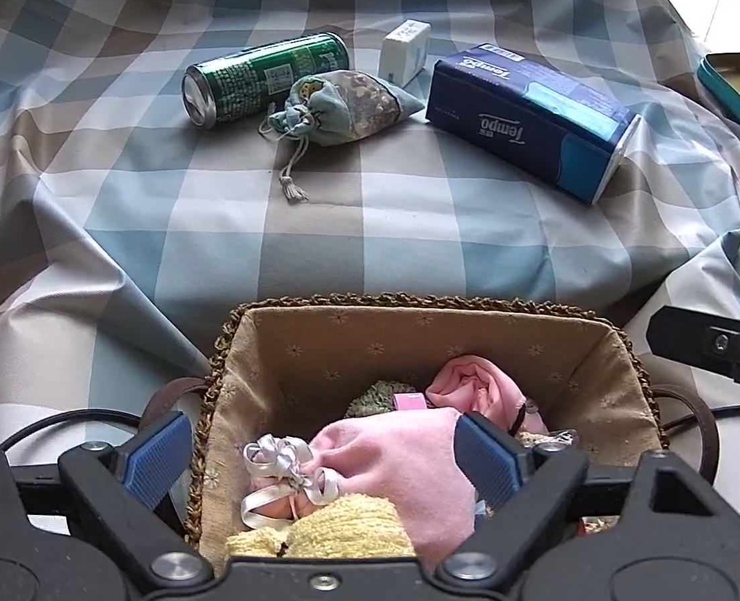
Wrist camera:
Guess how far point (370,533) is from the lens.
Answer:
The photo places point (370,533) at a depth of 15.8 cm.
How far back from the lens is point (20,81)?
Answer:
Looking through the camera, point (20,81) is about 43.9 cm away.
Guess how far point (369,162) is from the lens.
Answer:
From the viewpoint of this photo, point (369,162) is 36.4 cm away.
For this image, determine the depth of point (398,105).
Answer:
Along the camera's viewing axis, point (398,105) is 39.1 cm out.
I want to know how far point (510,175) is from the camera.
Answer:
Measured from the camera, point (510,175) is 36.9 cm away.
depth from camera for point (422,21)
Answer:
The estimated depth of point (422,21) from the camera is 58.3 cm.
How far is point (506,108) from me, looking through this camera?
Answer:
Point (506,108) is at a depth of 35.8 cm.
Tell me how far it is between point (369,162) and point (510,175).
Answer:
The segment joining point (369,162) and point (510,175) has a length of 11.0 cm.
